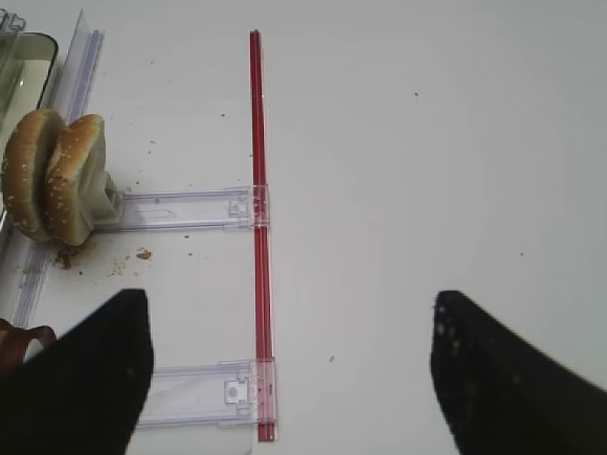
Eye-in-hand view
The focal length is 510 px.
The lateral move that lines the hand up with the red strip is 19 mm to the left.
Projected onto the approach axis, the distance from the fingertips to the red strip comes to 206 mm.
